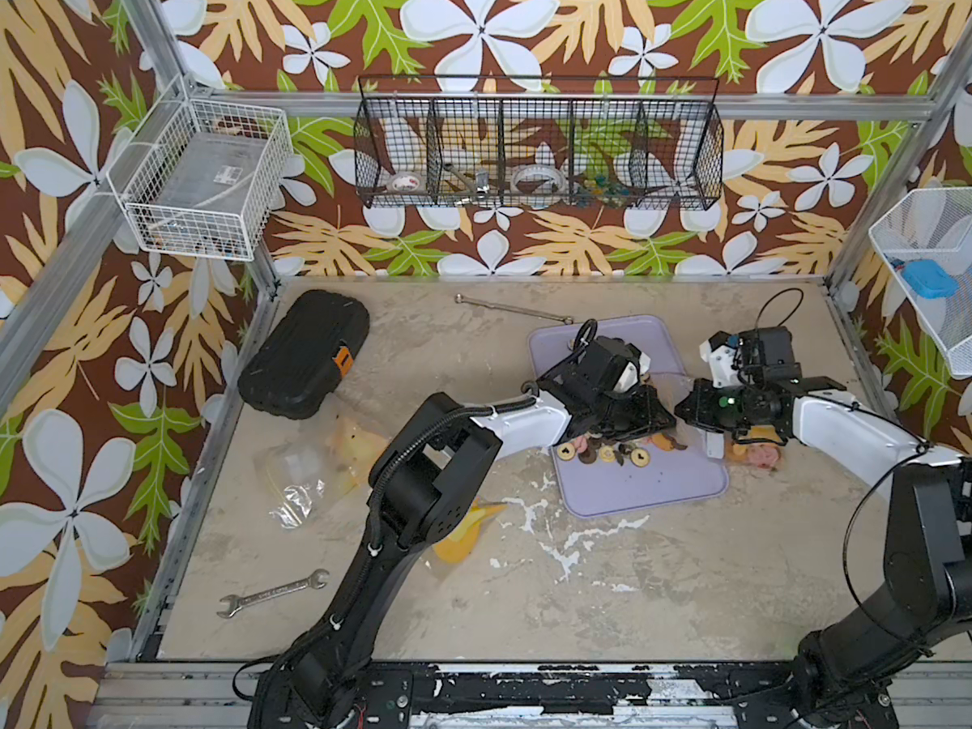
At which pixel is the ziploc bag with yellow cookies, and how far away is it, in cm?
(293, 479), 95.3 cm
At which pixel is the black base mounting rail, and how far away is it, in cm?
(763, 697), 75.5 cm
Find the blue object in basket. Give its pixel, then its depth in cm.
(927, 278), 86.5 cm
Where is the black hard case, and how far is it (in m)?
(311, 347), 1.038 m
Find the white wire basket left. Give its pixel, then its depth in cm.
(201, 178), 87.0 cm
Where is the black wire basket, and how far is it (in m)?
(623, 142), 0.988 m
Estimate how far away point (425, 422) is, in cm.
60.8
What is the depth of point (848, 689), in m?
0.640
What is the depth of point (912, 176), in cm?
103.2
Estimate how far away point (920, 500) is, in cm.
47.2
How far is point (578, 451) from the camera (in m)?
0.969
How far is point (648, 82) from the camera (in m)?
0.941
